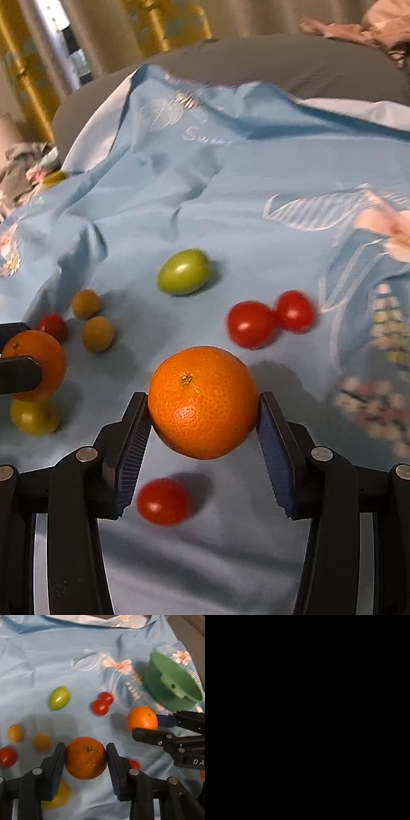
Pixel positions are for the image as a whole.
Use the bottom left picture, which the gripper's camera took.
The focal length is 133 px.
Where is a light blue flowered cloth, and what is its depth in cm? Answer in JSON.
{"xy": [18, 662], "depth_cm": 23.4}
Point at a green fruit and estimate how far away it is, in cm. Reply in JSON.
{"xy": [59, 697], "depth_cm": 21.0}
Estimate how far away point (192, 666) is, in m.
0.516
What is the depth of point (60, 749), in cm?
10.4
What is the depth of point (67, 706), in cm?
23.4
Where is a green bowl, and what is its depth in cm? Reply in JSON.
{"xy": [171, 684], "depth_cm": 24.2}
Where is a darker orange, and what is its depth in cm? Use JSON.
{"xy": [85, 757], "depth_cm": 10.6}
